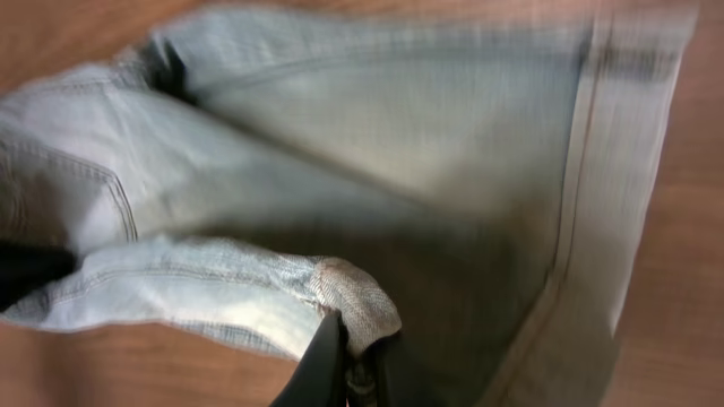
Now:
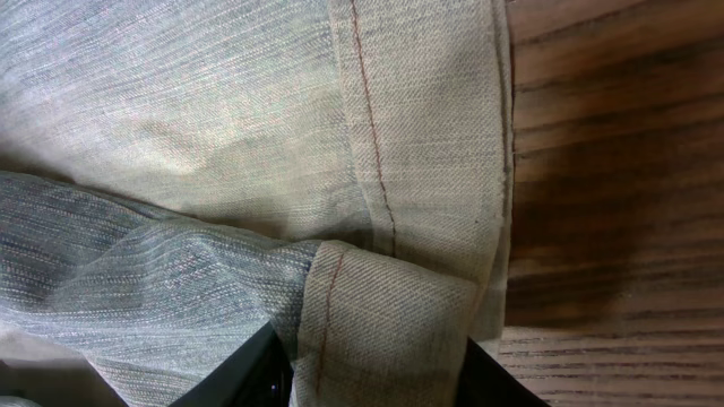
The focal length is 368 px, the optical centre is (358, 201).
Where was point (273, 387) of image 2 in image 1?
on the gripper
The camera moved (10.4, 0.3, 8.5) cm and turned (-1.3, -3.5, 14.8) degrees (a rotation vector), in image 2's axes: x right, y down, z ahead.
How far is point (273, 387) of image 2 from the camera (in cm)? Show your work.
Match in image 1: it moves with the camera, so can't triangulate
Estimated depth ≈ 7.8 cm
